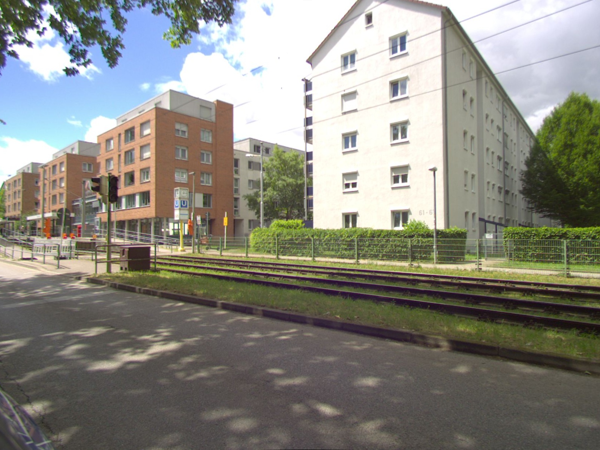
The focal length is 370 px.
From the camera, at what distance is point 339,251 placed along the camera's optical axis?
18.8m

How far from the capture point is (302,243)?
2067 centimetres

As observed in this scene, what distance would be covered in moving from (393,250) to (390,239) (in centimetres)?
48

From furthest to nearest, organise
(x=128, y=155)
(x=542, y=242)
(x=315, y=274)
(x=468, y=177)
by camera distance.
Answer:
(x=128, y=155)
(x=468, y=177)
(x=542, y=242)
(x=315, y=274)

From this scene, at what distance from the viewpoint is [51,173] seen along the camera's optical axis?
72650 millimetres

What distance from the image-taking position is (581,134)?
1190 inches

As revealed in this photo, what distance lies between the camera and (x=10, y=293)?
29.8ft

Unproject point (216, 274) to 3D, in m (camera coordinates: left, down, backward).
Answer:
(3.01, 1.72, -13.53)

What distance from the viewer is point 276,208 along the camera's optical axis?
52.0 metres

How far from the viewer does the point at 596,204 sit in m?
29.4

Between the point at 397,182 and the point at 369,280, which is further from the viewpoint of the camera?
the point at 397,182

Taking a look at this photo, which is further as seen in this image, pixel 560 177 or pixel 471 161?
pixel 560 177

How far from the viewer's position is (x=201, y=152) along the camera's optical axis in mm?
48888

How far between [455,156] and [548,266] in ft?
40.2

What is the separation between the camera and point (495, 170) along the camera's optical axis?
3263cm

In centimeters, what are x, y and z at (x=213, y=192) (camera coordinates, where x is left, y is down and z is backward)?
(1140, -419, -4978)

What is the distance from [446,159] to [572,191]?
1673 cm

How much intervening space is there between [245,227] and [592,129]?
4122cm

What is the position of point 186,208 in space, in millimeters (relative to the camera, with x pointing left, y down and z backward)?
(8629, -1215, -28655)

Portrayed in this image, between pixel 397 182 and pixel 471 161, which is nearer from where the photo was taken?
pixel 397 182

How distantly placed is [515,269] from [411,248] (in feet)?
14.9

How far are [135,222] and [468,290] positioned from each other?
47845 mm

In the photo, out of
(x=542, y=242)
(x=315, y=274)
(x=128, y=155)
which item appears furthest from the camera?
(x=128, y=155)
